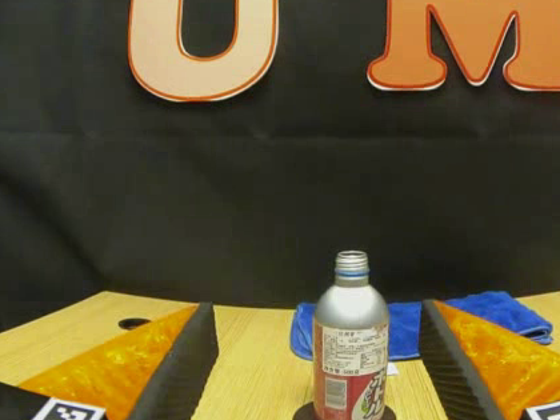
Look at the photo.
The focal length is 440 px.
The surface at column 394, row 142: less than 1000mm from camera?
yes
In three-dimensional space, how far apart are the surface at column 194, row 94 and the surface at column 368, row 10? Tell me briefly.
Roughly 292mm.
Of the two, the surface at column 224, row 314 and the surface at column 24, row 336, which is closest to the camera? Tell me briefly.
the surface at column 24, row 336
Distance, the surface at column 440, row 378 to the surface at column 224, row 314? Tell me briefly.
approx 547mm
Of the surface at column 440, row 378 and the surface at column 368, row 10, which has the smaller depth? Tell me briefly.
The surface at column 440, row 378 is closer.
Find the distance between the surface at column 267, row 192 and the camera. Tell me briefly.
About 614mm from the camera.
How far from the surface at column 267, row 192 is the surface at column 394, row 142? Tell me briefly.
About 198mm apart.
Estimate depth: the surface at column 194, row 94. Tell me briefly.
Maybe 597mm.
